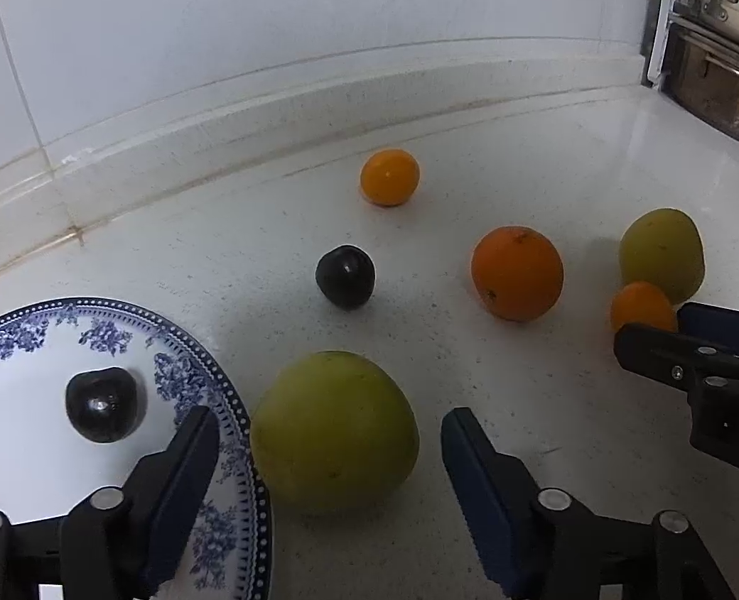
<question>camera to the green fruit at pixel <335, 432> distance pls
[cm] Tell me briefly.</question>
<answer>10.6 cm from the camera.</answer>
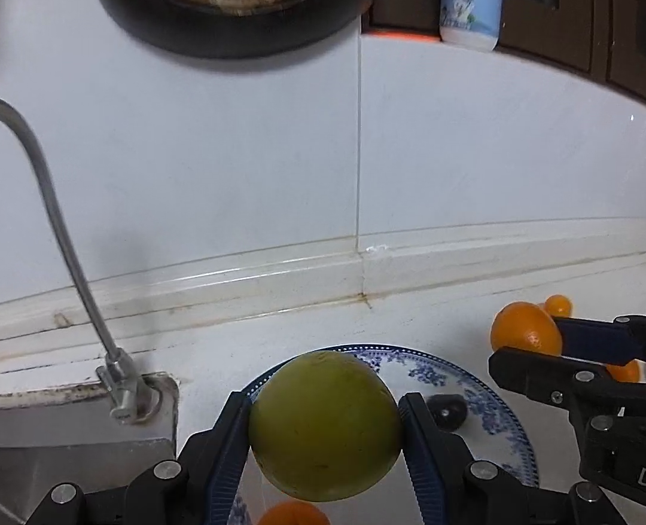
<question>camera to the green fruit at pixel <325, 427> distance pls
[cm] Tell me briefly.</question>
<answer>8.6 cm from the camera.</answer>
